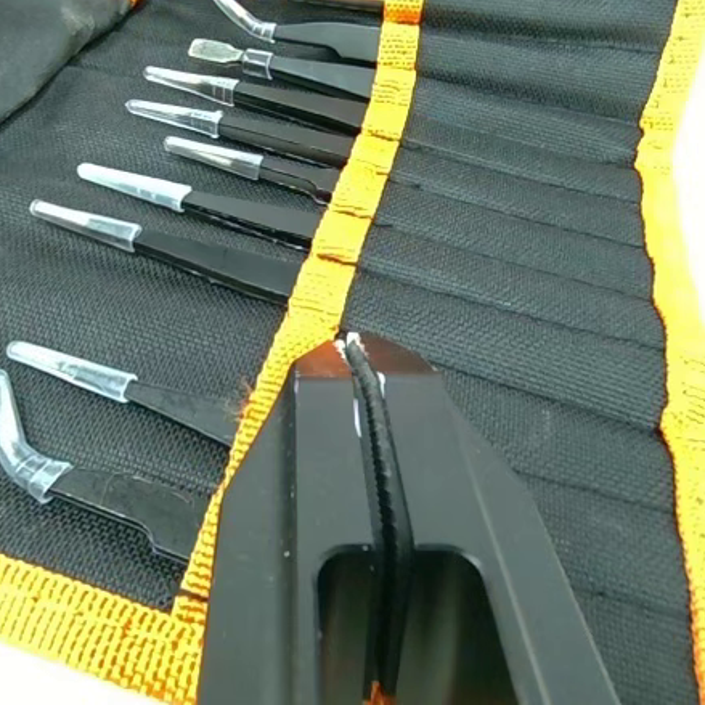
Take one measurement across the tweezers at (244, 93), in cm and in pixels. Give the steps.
True size: about 5.9 cm
Edge pixels: (144, 72), (361, 119)
Apparent size = sqrt((361 - 144)^2 + (119 - 72)^2) = 222 px
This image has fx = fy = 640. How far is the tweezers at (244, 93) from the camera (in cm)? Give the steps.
Depth = focal length * true size / apparent size = 640 * 5.9 / 222 = 17.0 cm
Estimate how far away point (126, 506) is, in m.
0.09
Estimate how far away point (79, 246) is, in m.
0.13
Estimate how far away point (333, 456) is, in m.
0.07
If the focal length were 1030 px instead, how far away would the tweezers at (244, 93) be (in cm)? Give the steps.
Depth = focal length * true size / apparent size = 1030 * 5.9 / 222 = 27.4 cm
